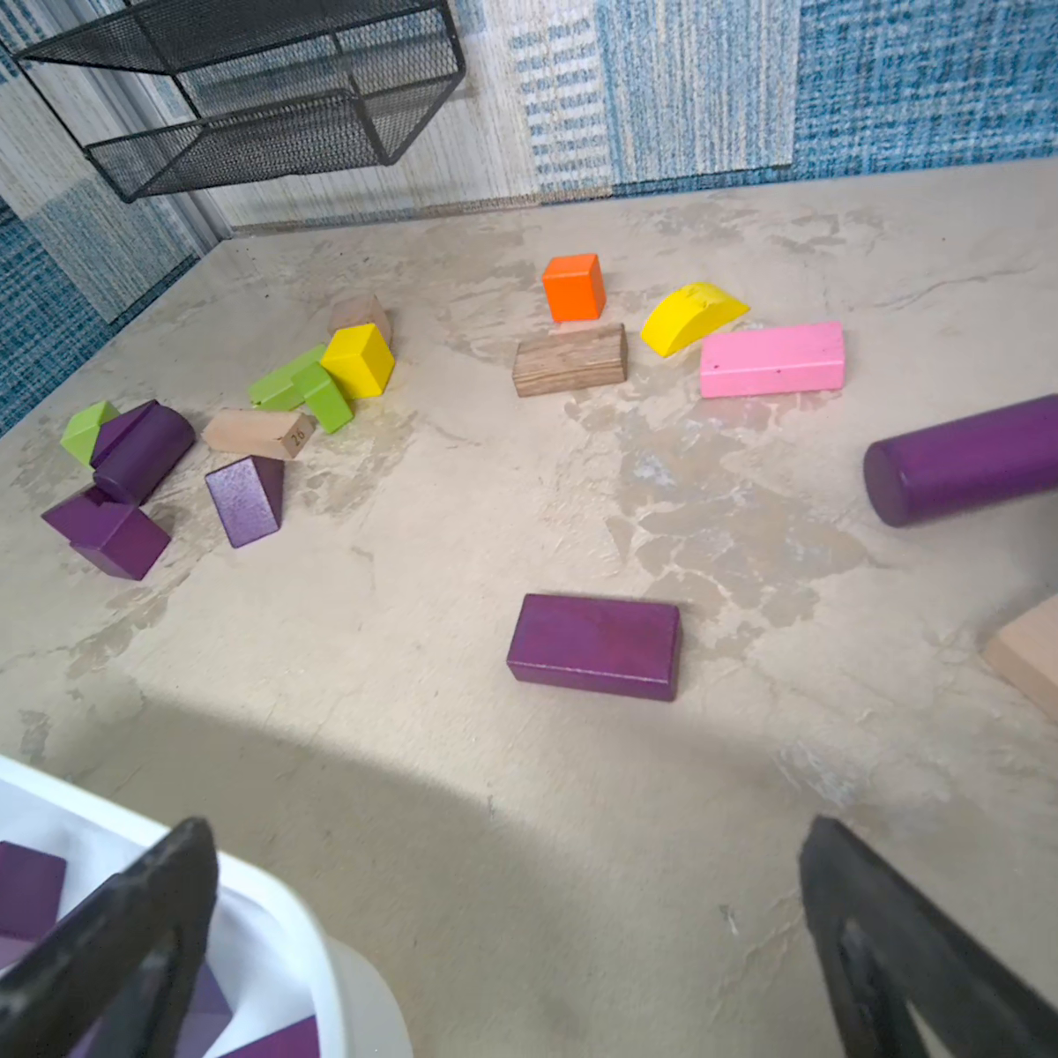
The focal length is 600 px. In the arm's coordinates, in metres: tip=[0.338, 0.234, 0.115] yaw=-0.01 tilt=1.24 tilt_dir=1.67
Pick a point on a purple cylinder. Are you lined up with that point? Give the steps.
Purple cylinder: pixel (1023, 450)
Spot straight below the gripper: (621, 978)
Offset right in the picture ~ 0.153 m
Offset up in the picture ~ 0.124 m
Picture right, in the arm's axes = (cos(yaw), sin(yaw)) = (cos(-0.01), sin(-0.01)) = (1.000, -0.010)
Picture up, in the arm's axes = (-sin(yaw), cos(yaw)) = (0.010, 1.000)
Move = offset right * picture right + offset up * picture up = 0.153 * (1.000, -0.010) + 0.124 * (0.010, 1.000) = (0.154, 0.122) m
New position = tip + move = (0.338, 0.234) + (0.154, 0.122) = (0.492, 0.356) m
Distance to move = sqrt(0.154**2 + 0.122**2) = 0.196 m
Lined up (within 0.02 m)? 0.196 >= 0.02, so no
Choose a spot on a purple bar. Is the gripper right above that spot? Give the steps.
Purple bar: pixel (587, 644)
Spot straight below the gripper: (621, 978)
Offset right in the picture ~ 0.002 m
Offset up in the picture ~ 0.090 m
Picture right, in the arm's axes = (cos(yaw), sin(yaw)) = (cos(-0.01), sin(-0.01)) = (1.000, -0.010)
Picture up, in the arm's axes = (-sin(yaw), cos(yaw)) = (0.010, 1.000)
Move = offset right * picture right + offset up * picture up = 0.002 * (1.000, -0.010) + 0.090 * (0.010, 1.000) = (0.003, 0.090) m
New position = tip + move = (0.338, 0.234) + (0.003, 0.090) = (0.341, 0.324) m
Distance to move = sqrt(0.003**2 + 0.090**2) = 0.090 m
Lined up (within 0.02 m)? 0.090 >= 0.02, so no
